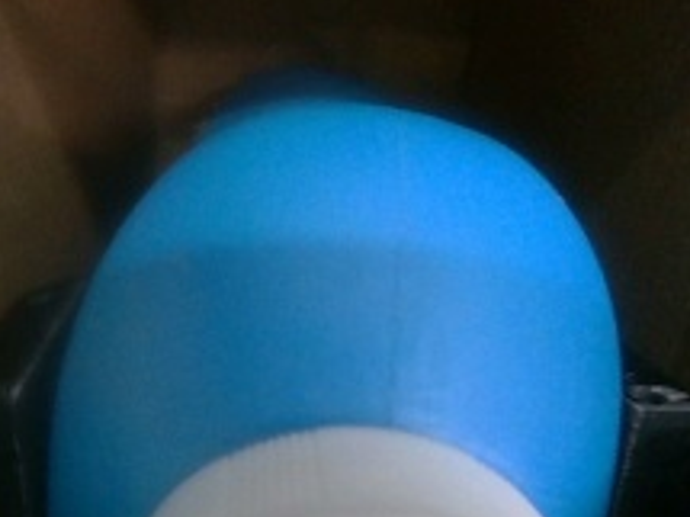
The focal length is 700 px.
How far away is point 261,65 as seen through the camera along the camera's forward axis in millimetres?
215

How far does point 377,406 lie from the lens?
69mm

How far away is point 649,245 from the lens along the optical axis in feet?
0.383

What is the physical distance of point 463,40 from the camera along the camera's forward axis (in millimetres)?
218

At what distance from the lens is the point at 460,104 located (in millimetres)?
222

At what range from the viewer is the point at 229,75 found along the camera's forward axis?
214 millimetres
